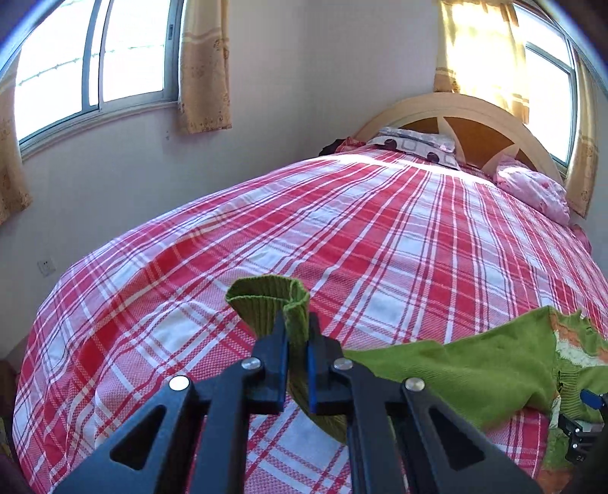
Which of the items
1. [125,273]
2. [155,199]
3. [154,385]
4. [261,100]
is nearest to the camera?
[154,385]

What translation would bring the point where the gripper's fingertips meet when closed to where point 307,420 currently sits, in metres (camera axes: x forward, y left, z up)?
(0.012, -0.008, -0.086)

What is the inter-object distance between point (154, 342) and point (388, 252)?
32.9 cm

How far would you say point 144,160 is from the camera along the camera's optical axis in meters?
0.915

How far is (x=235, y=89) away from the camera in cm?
112.0

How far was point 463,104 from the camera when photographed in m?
0.994

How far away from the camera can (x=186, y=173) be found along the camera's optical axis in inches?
44.74

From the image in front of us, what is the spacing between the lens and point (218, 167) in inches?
50.79

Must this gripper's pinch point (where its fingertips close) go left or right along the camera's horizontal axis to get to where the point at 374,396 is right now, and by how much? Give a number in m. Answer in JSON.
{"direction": "right", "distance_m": 0.023}

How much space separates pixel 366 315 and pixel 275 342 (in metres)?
0.166

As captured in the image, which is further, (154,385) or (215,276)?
(215,276)

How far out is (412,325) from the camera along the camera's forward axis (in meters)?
0.220

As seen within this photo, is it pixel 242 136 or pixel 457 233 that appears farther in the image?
pixel 242 136

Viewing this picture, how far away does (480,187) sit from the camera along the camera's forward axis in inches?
30.67

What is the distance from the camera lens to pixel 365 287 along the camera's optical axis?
266 millimetres

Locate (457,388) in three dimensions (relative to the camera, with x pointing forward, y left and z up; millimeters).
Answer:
(117, -114, -93)

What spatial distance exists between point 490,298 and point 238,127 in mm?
1511

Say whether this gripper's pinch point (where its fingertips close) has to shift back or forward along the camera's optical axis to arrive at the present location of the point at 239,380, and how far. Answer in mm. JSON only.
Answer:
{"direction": "back", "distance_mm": 66}

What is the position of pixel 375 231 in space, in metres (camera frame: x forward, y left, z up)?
(0.380, -0.134, 0.046)

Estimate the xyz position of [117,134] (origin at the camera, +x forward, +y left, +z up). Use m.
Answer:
(0.731, 0.851, 0.590)

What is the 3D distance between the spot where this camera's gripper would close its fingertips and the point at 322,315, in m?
0.108

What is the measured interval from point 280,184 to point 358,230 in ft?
0.842

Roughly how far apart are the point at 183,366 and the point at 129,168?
1.136 meters

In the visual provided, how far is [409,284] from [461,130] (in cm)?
157.2

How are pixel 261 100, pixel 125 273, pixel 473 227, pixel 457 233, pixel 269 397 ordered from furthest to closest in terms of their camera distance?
pixel 261 100 → pixel 473 227 → pixel 457 233 → pixel 125 273 → pixel 269 397

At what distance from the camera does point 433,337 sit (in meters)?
0.204

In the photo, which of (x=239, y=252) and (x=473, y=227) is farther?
(x=473, y=227)
